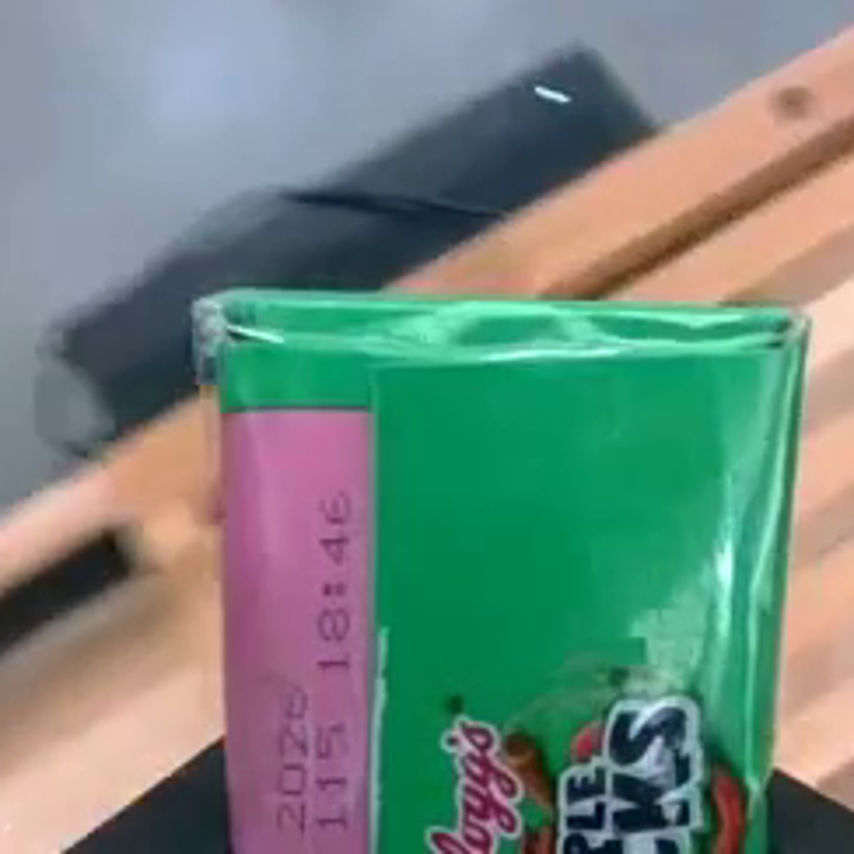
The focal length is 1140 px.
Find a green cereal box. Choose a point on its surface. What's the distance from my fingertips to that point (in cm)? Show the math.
Where the fingertips would meet: pixel (480, 776), depth ≈ 11.0 cm
Green cereal box: pixel (512, 726), depth ≈ 7.4 cm
Ahead = object depth − fingertip depth = 7.4 − 11.0 = -3.6 cm
Right of the fingertips ≈ -0.1 cm
Down from the fingertips ≈ -0.9 cm
Distance = √(ahead² + right² + down²) = √((-3.6)² + (-0.1)² + (-0.9)²) = 3.7 cm
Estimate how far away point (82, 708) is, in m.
0.423
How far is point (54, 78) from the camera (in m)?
1.325
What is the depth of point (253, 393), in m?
0.076
